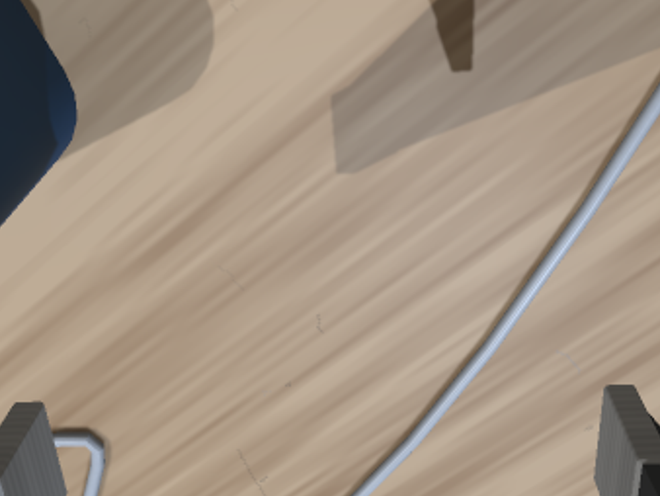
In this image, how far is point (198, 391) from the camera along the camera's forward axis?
0.229 m

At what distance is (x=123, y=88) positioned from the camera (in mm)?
188

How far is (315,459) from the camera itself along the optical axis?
241 millimetres

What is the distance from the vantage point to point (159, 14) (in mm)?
179

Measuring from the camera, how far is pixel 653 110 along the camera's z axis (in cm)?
18.4

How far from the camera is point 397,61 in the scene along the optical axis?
0.602 ft

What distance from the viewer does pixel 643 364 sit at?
0.734ft

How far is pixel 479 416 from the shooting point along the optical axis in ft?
0.765
